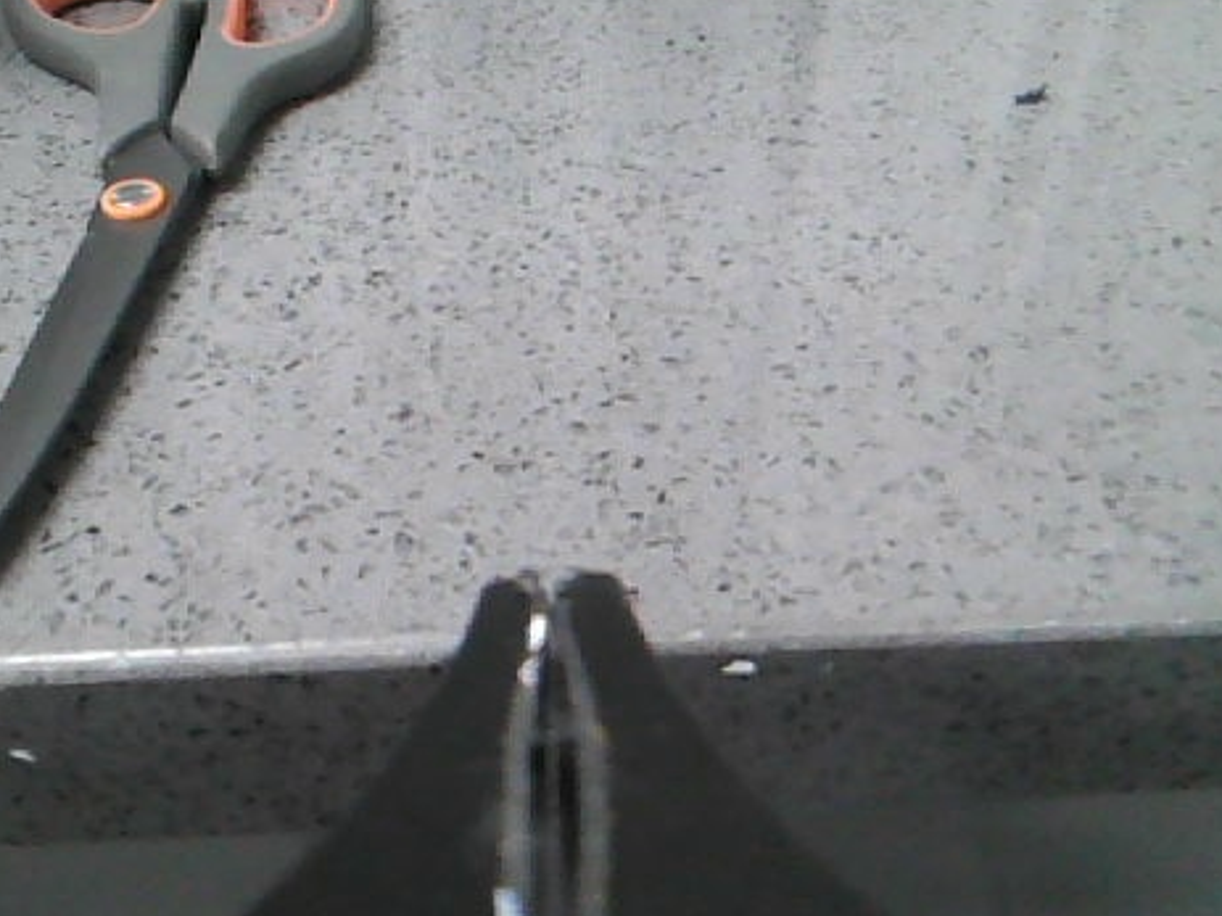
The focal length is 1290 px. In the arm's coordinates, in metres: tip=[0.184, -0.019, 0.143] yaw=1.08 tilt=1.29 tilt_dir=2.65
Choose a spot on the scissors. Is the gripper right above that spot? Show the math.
Scissors: at (143, 175)
Where the gripper would land: (562, 888)
Error right in the picture: about -0.072 m
Error up in the picture: about 0.131 m
Picture right, in the arm's axes = (cos(yaw), sin(yaw)) = (cos(1.08), sin(1.08)) = (0.471, 0.882)
Picture up, in the arm's axes = (-sin(yaw), cos(yaw)) = (-0.882, 0.471)
Move = error right * picture right + error up * picture up = -0.072 * (0.471, 0.882) + 0.131 * (-0.882, 0.471) = (-0.149, -0.002) m
Goal = tip + move = (0.184, -0.019) + (-0.149, -0.002) = (0.035, -0.021) m
Length of the move = sqrt((-0.149)^2 + (-0.002)^2) = 0.149 m
Lined up (within 0.02 m)? 0.149 >= 0.02, so no
